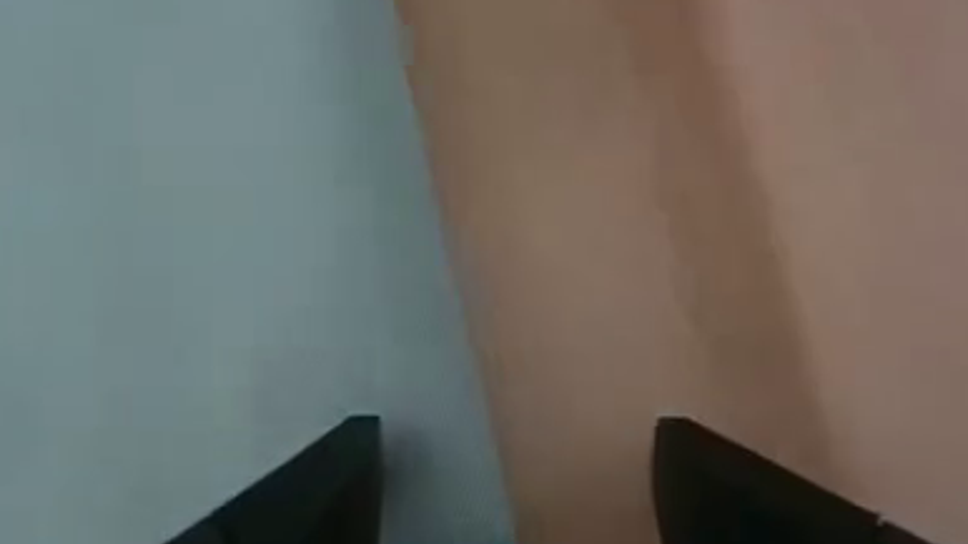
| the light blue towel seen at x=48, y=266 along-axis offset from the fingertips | 34 mm |
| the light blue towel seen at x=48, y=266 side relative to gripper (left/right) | left |
